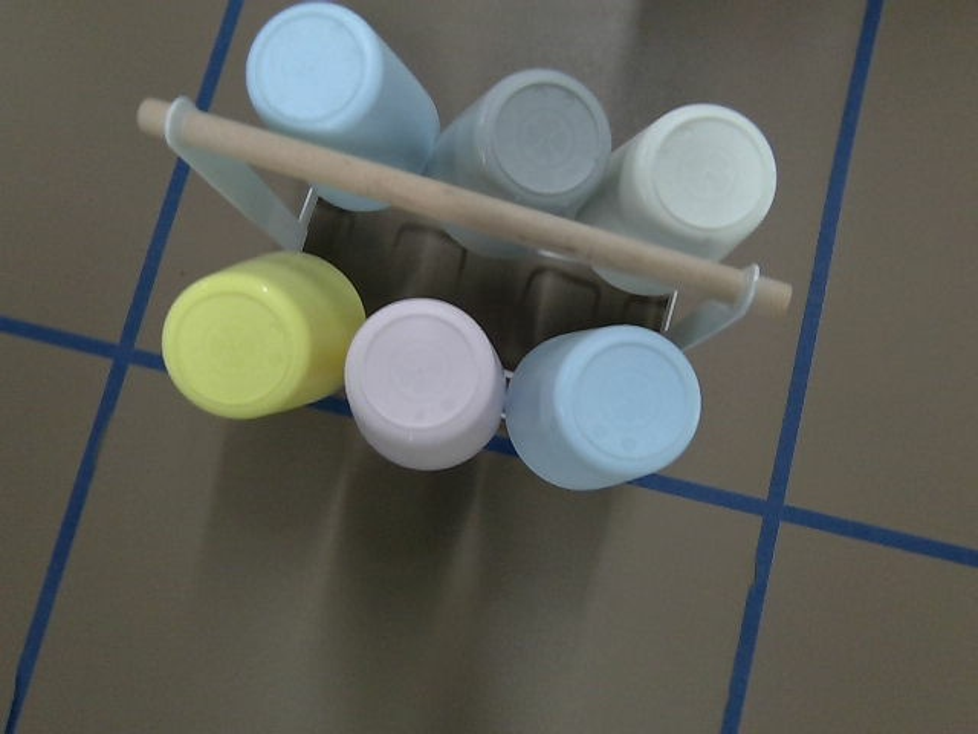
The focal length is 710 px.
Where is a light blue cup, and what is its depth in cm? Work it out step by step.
Pixel: (602, 401)
Edges: (584, 333), (621, 482)
Apparent size = √((621 - 584)² + (482 - 333)²) = 154 px
Actual size ≈ 5.9 cm
Distance from the camera = focal length × actual size / apparent size = 710 × 5.9 / 154 = 27.2 cm
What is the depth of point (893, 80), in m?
0.44
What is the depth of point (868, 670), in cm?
40.0
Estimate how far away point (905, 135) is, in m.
0.44
